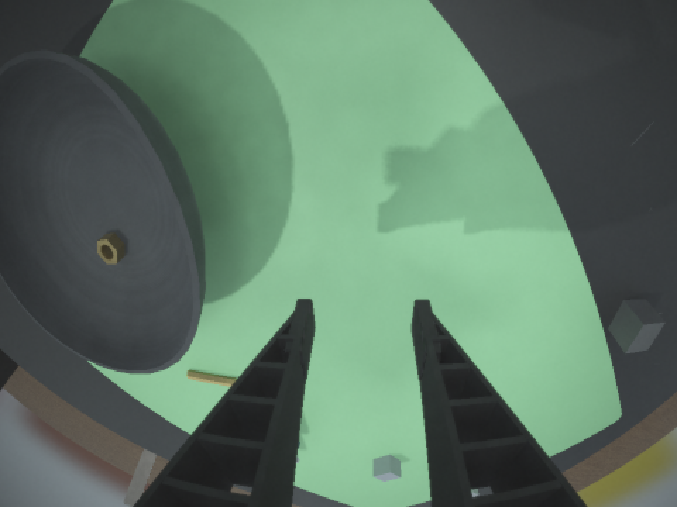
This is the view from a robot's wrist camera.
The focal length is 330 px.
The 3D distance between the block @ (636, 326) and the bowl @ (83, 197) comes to 357 mm.
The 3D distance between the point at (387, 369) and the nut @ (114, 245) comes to 186 mm.
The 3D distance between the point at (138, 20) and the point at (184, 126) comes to 61 mm.
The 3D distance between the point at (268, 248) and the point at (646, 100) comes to 218 mm.
